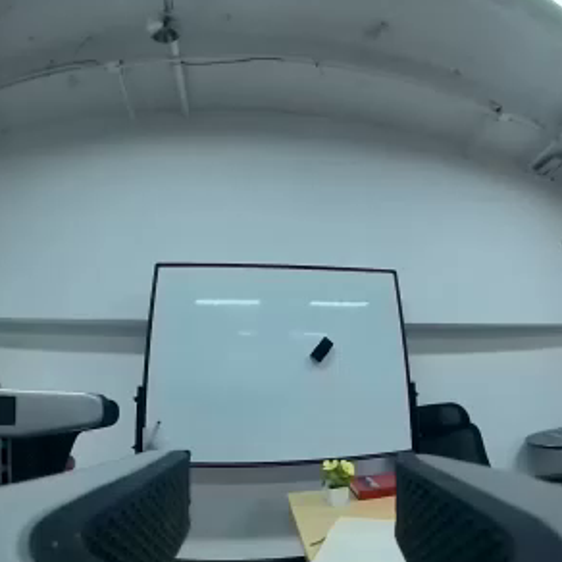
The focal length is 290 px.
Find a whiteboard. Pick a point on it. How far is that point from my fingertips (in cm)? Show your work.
Where the fingertips would meet: pixel (269, 449), depth ≈ 10.7 cm
Whiteboard: pixel (235, 391), depth ≈ 121.9 cm
Forward = object depth - fingertip depth = 121.9 - 10.7 = 111.2 cm
Right of the fingertips ≈ -21.7 cm
Down from the fingertips ≈ 28.6 cm
Distance = sqrt(forward^2 + right^2 + down^2) = sqrt(111.2^2 + (-21.7)^2 + 28.6^2) = 116.9 cm
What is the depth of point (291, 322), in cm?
133.6
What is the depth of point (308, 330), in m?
1.336
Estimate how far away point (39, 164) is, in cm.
163.8
